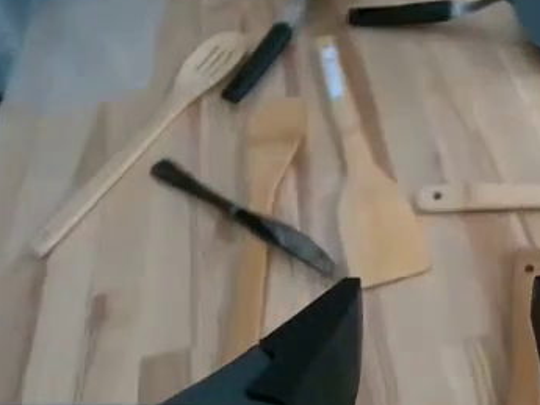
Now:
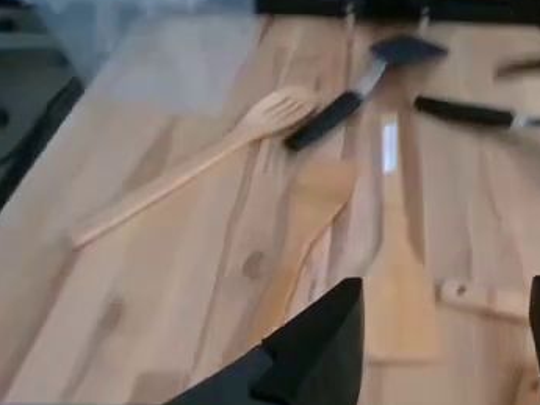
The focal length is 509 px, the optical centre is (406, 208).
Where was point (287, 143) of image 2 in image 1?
[225, 96]
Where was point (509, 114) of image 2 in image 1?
[446, 4]
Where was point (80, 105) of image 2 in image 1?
[1, 116]
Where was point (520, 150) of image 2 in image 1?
[466, 38]
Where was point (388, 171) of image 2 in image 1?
[337, 96]
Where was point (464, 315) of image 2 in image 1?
[446, 217]
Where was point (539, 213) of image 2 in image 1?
[500, 98]
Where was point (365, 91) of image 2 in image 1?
[294, 20]
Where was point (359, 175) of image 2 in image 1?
[308, 109]
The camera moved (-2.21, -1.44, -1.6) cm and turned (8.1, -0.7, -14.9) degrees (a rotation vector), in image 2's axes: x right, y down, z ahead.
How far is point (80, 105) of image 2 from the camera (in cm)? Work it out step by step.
Match in image 1: (1, 116)
Lens distortion: too large to triangulate
Estimated depth ≈ 59.0 cm
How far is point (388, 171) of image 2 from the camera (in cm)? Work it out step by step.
Match in image 1: (337, 96)
Lens distortion: small
With the camera's turn undone = (337, 96) rotated by (-8.1, 0.7, 14.9) degrees = (366, 156)
Parallax in x = 366 - 388 = -22 px
Pixels from centre = 366 - 406 = -40 px
Depth = (focal length * move right - pixels from centre * move ahead) / parallax = (509 * (-2.21) - (-40) * (-1.6)) / (-22) = (-1124.89 - 64) / (-22) = -1188.89 / (-22) = 54.0 cm
